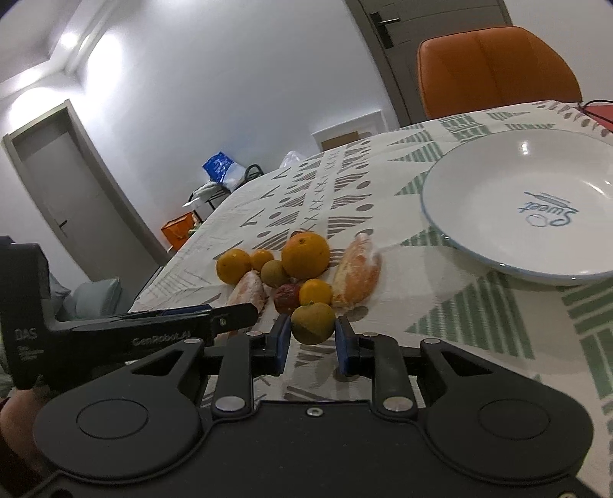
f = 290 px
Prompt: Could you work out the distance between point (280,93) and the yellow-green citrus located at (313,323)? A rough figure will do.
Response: approximately 179 cm

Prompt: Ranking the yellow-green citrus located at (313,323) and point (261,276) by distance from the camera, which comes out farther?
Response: point (261,276)

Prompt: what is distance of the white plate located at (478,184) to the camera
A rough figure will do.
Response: approximately 22 cm

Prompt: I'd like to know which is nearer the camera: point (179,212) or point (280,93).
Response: point (280,93)

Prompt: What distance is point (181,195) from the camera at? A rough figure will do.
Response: approximately 230 cm

